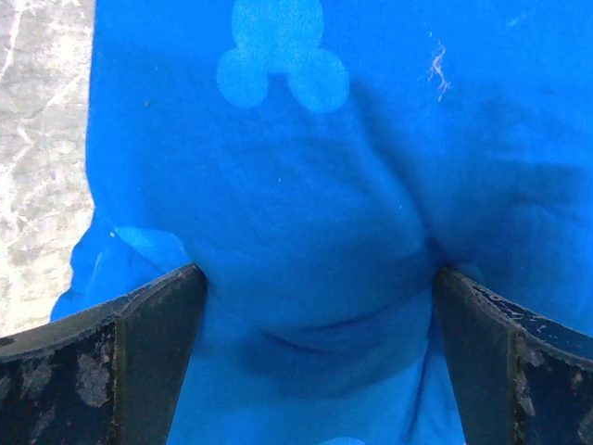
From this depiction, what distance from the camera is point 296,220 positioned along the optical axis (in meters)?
0.137

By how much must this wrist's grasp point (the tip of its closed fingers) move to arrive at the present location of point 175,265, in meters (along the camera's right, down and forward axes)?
(-0.052, -0.003, 0.003)

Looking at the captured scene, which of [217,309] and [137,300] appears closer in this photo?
[137,300]

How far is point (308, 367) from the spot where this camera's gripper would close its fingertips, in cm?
3.7

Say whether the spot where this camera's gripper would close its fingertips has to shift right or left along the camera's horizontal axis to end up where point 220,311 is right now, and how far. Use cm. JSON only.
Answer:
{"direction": "left", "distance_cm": 3.6}

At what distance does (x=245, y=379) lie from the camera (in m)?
0.154

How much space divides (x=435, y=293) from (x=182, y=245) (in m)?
0.094

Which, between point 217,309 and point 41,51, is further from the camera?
point 41,51

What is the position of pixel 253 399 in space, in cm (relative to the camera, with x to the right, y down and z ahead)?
(-1.6, 6.7, 15.4)

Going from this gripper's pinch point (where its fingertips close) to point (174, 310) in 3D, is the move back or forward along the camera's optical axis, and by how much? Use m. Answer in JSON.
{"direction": "back", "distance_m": 0.023}

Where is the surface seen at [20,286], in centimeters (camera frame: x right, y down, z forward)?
(-17.2, 4.0, 26.5)

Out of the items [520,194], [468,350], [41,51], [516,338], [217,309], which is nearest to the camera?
[516,338]

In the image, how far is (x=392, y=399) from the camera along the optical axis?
0.147 m

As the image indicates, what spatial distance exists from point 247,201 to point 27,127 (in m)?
0.190

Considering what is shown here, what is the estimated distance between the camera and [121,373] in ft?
0.315

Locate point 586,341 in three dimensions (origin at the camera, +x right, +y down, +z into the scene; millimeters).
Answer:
(59, 24, 75)

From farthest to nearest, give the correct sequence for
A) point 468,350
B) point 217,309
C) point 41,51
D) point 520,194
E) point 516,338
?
1. point 41,51
2. point 217,309
3. point 520,194
4. point 468,350
5. point 516,338

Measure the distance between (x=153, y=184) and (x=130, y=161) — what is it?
1.2cm

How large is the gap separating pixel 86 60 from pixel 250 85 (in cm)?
16.9

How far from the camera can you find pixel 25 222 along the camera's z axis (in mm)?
261

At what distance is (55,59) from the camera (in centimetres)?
25.0

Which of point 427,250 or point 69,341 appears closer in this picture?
point 69,341

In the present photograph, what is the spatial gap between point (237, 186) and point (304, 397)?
8.3 centimetres

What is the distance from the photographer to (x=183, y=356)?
0.437 ft

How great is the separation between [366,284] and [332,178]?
39mm

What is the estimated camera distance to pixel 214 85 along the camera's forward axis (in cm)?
13.7

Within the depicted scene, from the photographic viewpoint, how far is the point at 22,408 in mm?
67
